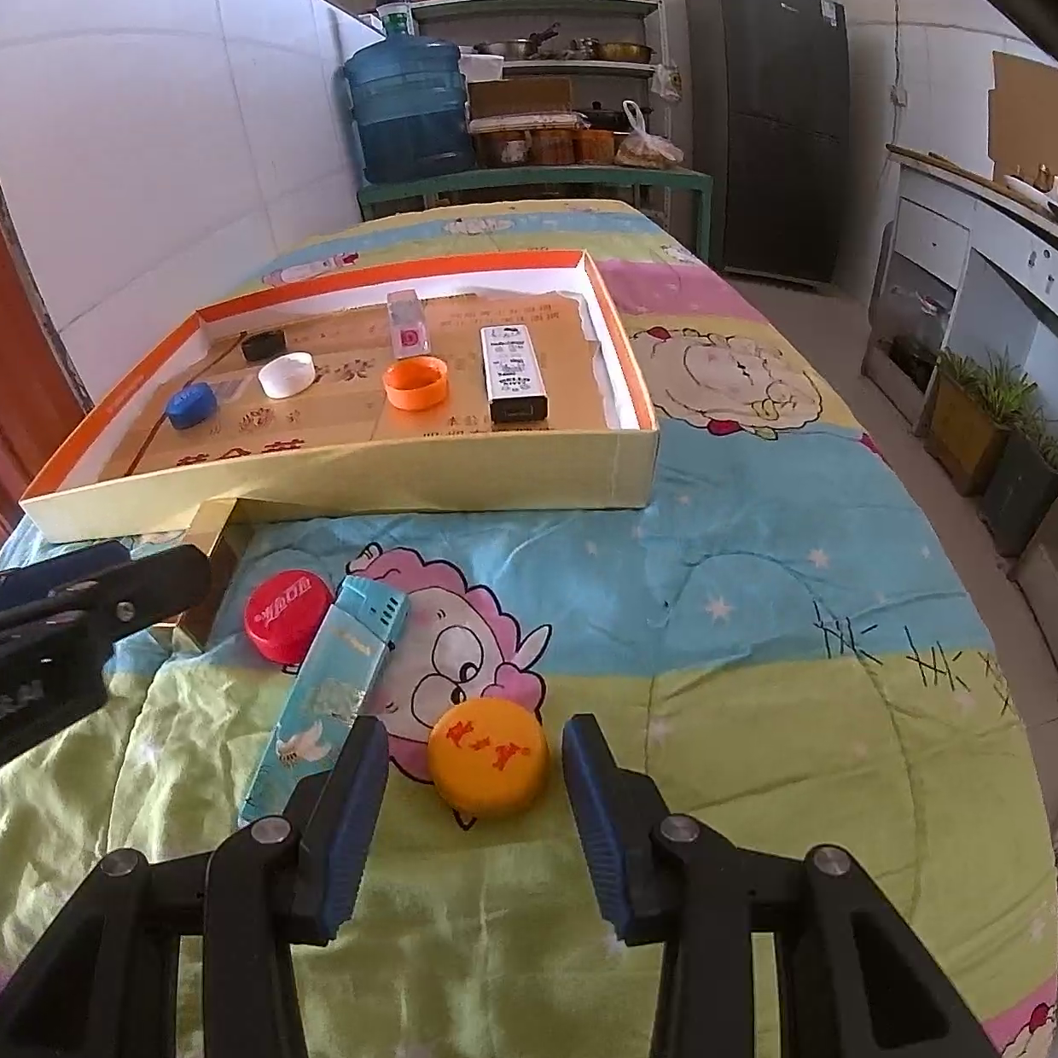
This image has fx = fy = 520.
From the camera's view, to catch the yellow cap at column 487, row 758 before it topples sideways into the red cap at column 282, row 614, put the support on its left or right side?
left

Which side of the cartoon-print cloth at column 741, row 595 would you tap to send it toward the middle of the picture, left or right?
right

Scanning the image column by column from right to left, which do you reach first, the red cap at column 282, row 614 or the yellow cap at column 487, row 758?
the yellow cap

